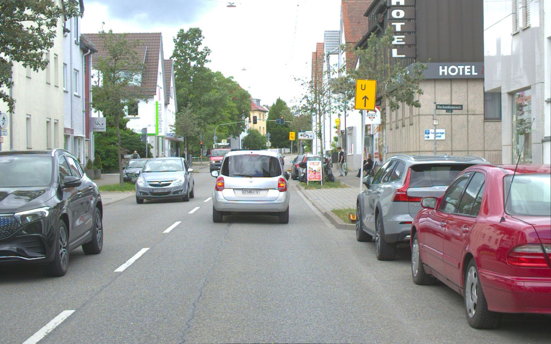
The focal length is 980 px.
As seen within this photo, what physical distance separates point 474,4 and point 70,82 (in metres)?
19.5

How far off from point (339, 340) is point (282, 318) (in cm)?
112

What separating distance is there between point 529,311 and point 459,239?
184cm

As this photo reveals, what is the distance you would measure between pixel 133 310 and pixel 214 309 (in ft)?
2.64

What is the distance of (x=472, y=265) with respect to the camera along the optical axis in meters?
8.76

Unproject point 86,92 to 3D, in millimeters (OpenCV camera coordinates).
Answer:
(-10100, -4058, 52974)

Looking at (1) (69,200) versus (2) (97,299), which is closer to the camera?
(2) (97,299)

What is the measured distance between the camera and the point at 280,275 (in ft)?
41.1

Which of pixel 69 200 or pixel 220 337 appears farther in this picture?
pixel 69 200

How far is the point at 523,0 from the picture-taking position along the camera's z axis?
78.7ft

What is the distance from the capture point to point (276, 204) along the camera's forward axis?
20.3m

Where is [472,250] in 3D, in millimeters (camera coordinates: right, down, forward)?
(1746, 715, 8630)

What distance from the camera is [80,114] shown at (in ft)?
165

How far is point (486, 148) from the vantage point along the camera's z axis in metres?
38.5

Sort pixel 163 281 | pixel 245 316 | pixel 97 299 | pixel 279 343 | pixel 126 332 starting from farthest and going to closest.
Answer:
pixel 163 281 → pixel 97 299 → pixel 245 316 → pixel 126 332 → pixel 279 343

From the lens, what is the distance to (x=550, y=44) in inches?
843

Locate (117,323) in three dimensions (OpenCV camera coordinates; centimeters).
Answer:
(-142, 140, 893)

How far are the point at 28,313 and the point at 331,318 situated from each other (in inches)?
116

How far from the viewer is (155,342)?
26.2ft

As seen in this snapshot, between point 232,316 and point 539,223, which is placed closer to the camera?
point 539,223

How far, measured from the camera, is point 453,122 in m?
38.5

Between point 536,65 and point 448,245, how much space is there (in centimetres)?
1396

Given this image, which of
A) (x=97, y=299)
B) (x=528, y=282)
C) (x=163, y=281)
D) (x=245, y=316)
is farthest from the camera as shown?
(x=163, y=281)
